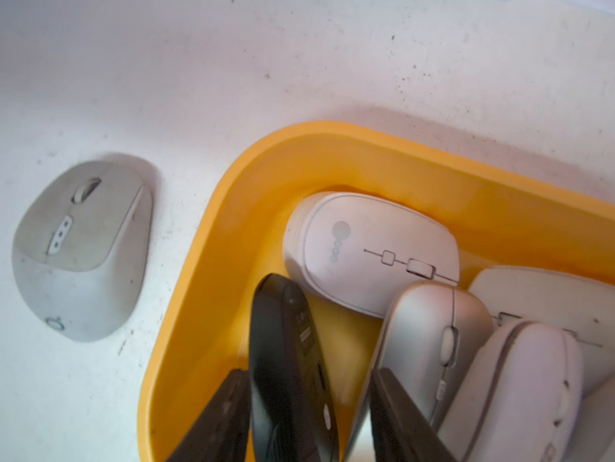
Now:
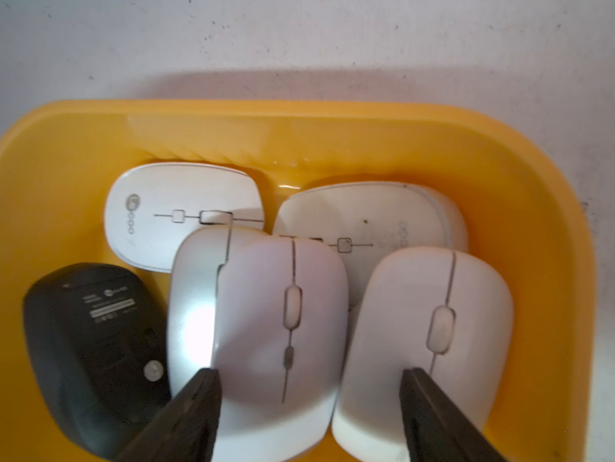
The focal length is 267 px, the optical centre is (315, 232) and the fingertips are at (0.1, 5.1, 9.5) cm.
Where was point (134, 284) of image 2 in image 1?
[308, 310]
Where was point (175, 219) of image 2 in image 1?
[384, 260]
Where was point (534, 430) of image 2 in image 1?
out of view
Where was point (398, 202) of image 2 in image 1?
out of view
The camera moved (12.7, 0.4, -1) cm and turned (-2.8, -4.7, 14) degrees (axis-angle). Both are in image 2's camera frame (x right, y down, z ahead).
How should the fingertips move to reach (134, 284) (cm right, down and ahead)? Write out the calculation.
Match in image 1: (308, 310)
Lens distortion: small
With the camera's turn undone = (308, 310) rotated by (2.8, 4.7, -14) degrees = (347, 293)
Shift in x = 347 − 134 = 213 px
Pixels from centre = 347 − 315 = 32 px
Depth = (focal length × move right − pixels from centre × move ahead) / shift = (267 × 12.7 − 32 × (-1)) / 213 = (3390.9 − (-32)) / 213 = 3422.9 / 213 = 16.1 cm
Right of the camera ≈ -10.9 cm
Down from the camera ≈ 2.9 cm
Offset = (right, down, depth) − fingertips = (-10.9, 2.9, 16.1) − (0.1, 5.1, 9.5) = (-11.0, -2.2, 6.6) cm
Between the fingers? no
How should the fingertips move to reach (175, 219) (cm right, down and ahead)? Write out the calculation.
Match in image 1: (384, 260)
Lens distortion: small
With the camera's turn undone = (384, 260) rotated by (2.8, 4.7, -14) degrees = (411, 227)
Shift in x = 411 − 175 = 236 px
Pixels from centre = 411 − 315 = 96 px
Depth = (focal length × move right − pixels from centre × move ahead) / shift = (267 × 12.7 − 96 × (-1)) / 236 = (3390.9 − (-96)) / 236 = 3486.9 / 236 = 14.8 cm
Right of the camera = (x − centre x) × depth / focal length = (175 − 315) × 14.8 / 267 = -7.8 cm
Down from the camera = (y − centre y) × depth / focal length = (219 − 232) × 14.8 / 267 = -0.7 cm
Offset = (right, down, depth) − fingertips = (-7.8, -0.7, 14.8) − (0.1, 5.1, 9.5) = (-7.9, -5.8, 5.3) cm
Between the fingers? no
